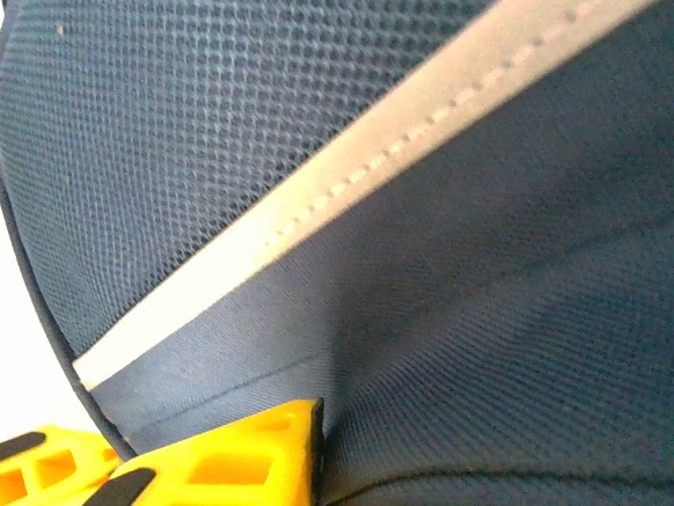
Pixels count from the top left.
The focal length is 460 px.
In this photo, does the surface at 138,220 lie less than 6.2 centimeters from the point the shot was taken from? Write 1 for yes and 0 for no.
0
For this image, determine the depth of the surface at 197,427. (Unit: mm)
I'd say 126 millimeters.
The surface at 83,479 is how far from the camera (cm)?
Depth: 14.1 centimeters.
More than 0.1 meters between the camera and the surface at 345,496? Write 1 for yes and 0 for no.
0
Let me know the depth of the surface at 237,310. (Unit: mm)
Around 101 millimeters.
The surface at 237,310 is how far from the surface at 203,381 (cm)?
2.9 centimeters
